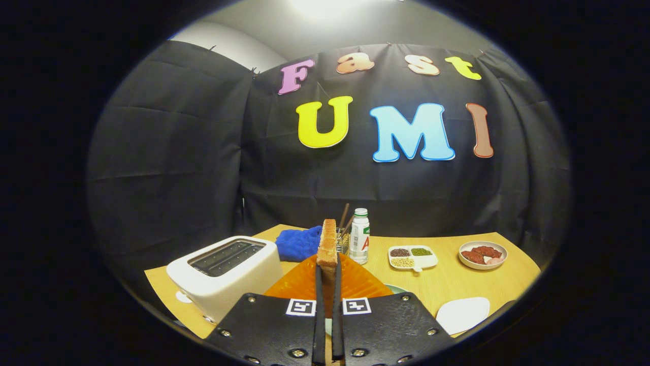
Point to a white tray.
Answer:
(462, 313)

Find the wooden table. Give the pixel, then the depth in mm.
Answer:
(451, 279), 304 mm

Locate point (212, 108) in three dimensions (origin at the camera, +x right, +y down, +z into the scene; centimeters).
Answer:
(-75.9, -60.0, 73.5)

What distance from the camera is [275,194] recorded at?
0.95m

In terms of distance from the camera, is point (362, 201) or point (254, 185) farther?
point (254, 185)

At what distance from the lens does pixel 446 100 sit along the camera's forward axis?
0.52 m

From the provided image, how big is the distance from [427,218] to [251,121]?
125.5cm

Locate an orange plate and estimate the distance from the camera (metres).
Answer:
[356,281], 0.091 metres

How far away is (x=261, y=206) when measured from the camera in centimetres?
101.0

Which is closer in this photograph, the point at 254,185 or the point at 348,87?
the point at 348,87

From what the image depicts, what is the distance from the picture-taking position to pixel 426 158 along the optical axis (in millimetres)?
600

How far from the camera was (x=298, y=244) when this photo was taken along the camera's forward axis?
1.744 feet

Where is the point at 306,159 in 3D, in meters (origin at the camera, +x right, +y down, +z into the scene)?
(-0.122, -0.182, 0.852)

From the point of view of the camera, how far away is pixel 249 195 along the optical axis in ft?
3.44

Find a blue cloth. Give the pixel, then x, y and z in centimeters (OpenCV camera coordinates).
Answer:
(298, 243), at (-10.8, 21.1, 53.4)

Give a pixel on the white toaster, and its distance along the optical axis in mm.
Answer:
(226, 272), 178 mm

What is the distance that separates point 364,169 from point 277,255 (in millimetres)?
571

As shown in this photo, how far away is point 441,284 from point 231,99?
153.5 cm

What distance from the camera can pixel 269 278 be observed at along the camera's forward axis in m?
0.25

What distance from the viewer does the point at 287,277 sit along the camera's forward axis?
95mm

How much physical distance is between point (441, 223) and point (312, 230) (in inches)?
22.11

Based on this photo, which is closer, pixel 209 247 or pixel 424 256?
pixel 209 247

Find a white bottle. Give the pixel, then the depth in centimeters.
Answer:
(359,236), 46.6 centimeters
